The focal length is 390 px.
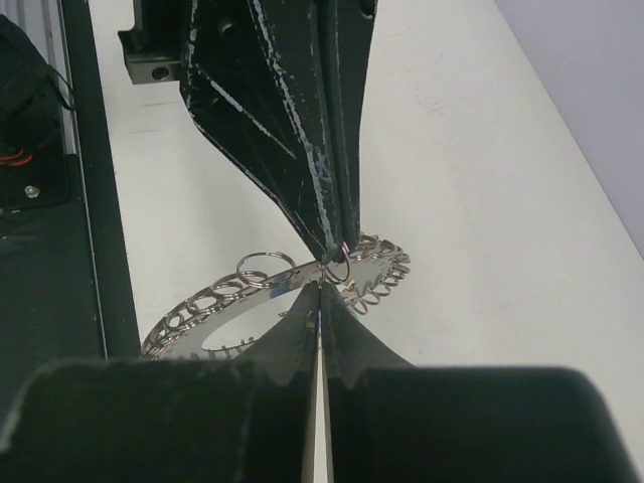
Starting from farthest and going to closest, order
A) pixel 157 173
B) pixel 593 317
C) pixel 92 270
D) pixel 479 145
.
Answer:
pixel 479 145
pixel 593 317
pixel 157 173
pixel 92 270

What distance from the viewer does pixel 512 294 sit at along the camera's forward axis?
520mm

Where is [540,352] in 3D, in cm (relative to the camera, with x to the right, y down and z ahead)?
(27.9, 13.5, 49.8)

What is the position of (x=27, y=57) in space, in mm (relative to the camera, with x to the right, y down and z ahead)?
(-283, -181, 373)

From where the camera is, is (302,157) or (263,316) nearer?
(302,157)

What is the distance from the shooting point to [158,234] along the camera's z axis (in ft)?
1.491

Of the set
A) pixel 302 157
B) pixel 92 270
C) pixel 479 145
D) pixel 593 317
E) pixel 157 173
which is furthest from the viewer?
pixel 479 145

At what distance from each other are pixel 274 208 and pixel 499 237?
12.43 inches

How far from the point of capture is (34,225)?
0.426 m

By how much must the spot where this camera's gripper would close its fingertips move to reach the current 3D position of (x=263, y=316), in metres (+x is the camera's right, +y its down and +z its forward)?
(-0.067, 0.061, 0.296)

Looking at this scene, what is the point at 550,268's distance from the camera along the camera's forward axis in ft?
1.796

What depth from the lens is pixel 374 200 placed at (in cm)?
52.9

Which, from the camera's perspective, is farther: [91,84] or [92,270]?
[91,84]

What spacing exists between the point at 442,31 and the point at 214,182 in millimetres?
494

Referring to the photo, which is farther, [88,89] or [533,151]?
[533,151]

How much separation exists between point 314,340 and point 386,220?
44.2 cm

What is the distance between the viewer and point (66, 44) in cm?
52.8

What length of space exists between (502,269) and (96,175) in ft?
1.748

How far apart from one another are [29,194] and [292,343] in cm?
47.0

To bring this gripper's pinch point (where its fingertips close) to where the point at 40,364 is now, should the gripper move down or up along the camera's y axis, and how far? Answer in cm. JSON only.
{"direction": "down", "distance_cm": 9.8}

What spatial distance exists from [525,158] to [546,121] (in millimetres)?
100

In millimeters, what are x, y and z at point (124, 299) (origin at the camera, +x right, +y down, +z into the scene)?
(-216, 57, 423)

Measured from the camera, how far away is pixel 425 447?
0.029 m

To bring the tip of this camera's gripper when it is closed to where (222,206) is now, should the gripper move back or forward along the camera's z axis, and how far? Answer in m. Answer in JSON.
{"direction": "forward", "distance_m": 0.333}

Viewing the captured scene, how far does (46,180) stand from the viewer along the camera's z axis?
44.1cm

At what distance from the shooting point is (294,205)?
13.9 cm

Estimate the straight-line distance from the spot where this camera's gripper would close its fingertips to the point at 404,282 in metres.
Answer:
0.361
